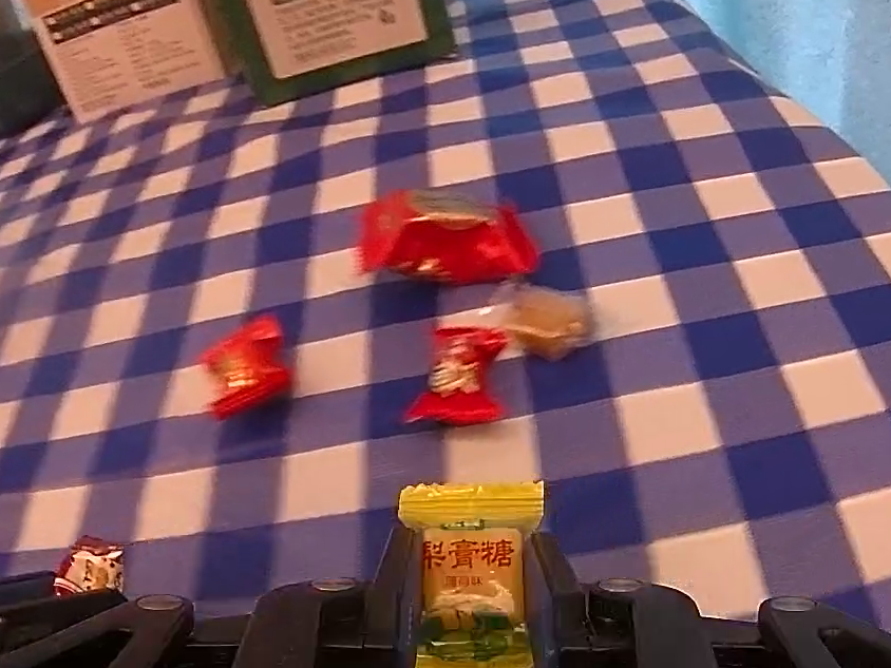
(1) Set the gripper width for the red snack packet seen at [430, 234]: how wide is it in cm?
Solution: About 3.3 centimetres.
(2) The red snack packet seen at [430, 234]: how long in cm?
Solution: 7.0 centimetres.
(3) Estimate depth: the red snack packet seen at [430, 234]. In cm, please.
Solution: Approximately 29.1 centimetres.
